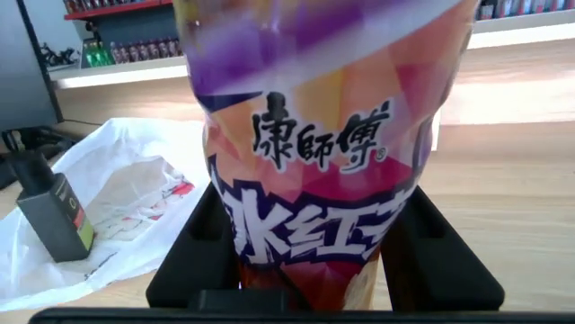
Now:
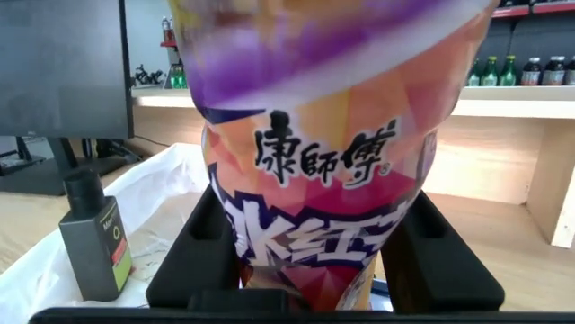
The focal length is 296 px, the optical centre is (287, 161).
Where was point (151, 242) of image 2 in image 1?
[107, 210]
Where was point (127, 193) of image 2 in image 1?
[73, 171]
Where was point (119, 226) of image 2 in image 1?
[74, 197]
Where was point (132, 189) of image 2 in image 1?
[78, 166]
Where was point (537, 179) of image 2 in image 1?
hidden
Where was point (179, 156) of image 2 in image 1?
[116, 130]
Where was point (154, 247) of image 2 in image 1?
[112, 214]
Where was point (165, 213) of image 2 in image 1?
[115, 184]
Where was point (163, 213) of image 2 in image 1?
[112, 185]
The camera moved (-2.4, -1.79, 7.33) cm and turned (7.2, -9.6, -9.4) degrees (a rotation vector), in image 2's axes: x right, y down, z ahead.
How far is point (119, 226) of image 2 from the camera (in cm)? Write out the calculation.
Match in image 1: (74, 197)
Lens distortion: small
With the camera's turn undone = (74, 197) rotated by (-7.2, 9.6, 9.4) degrees = (134, 201)
Parallax in y = 201 - 226 = -25 px
Pixels from centre = 201 - 161 = 40 px
Depth = (focal length * move down - pixels from centre * move ahead) / parallax = (296 * (-1.79) - 40 * 7.33) / (-25) = (-529.84 - 293.2) / (-25) = -823.04 / (-25) = 32.9 cm
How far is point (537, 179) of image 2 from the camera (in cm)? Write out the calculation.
Match in image 1: hidden, so can't triangulate
Depth ≈ 41.3 cm
